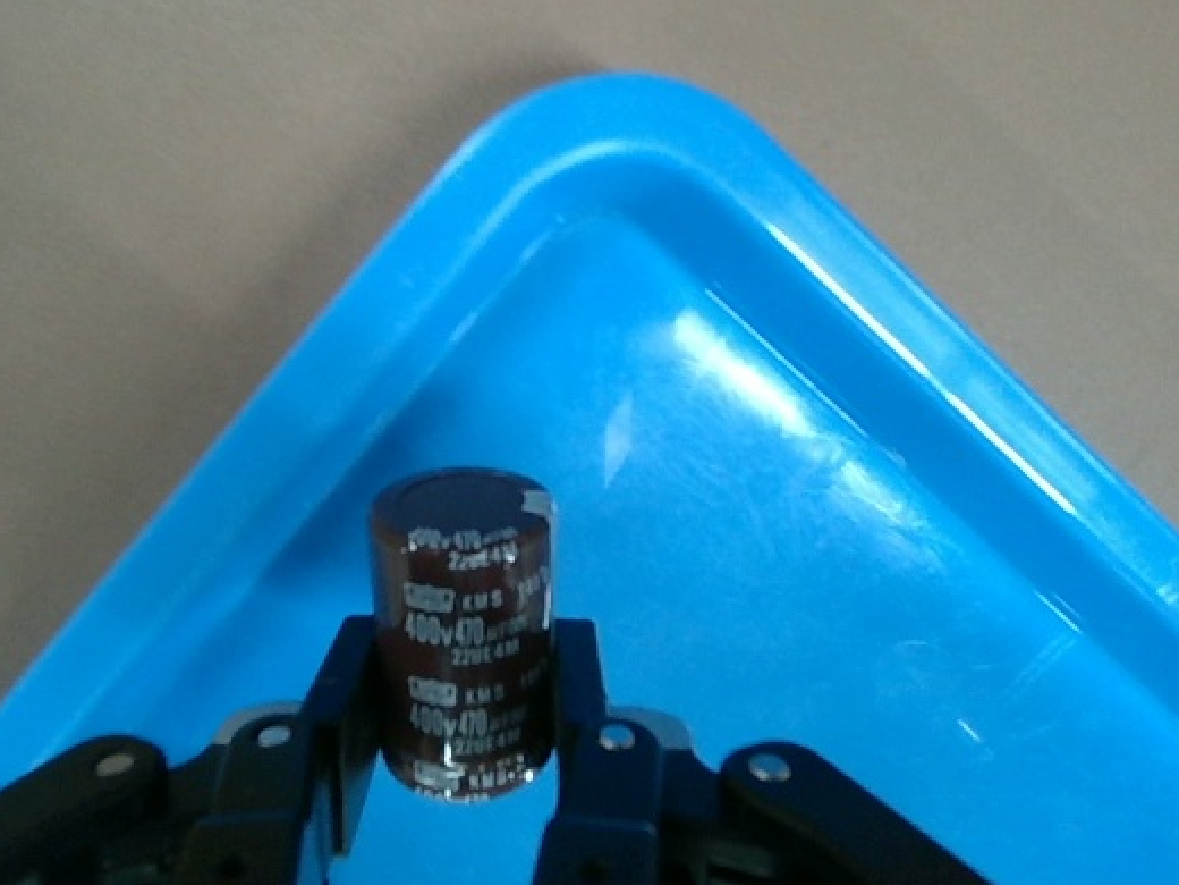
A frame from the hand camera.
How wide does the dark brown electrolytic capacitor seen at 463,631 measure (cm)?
approximately 2.7 centimeters
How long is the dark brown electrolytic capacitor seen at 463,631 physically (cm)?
approximately 5.2 centimeters
